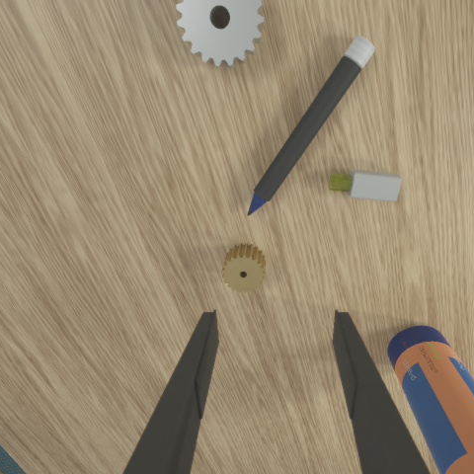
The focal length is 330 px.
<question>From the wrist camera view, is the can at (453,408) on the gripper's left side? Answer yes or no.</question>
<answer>no</answer>
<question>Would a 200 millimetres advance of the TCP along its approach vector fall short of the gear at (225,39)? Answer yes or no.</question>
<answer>no</answer>
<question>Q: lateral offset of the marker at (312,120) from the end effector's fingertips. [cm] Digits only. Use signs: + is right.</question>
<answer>2.4</answer>
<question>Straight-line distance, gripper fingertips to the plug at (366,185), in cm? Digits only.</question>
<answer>13.7</answer>
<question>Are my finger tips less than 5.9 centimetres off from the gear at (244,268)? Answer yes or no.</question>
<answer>no</answer>
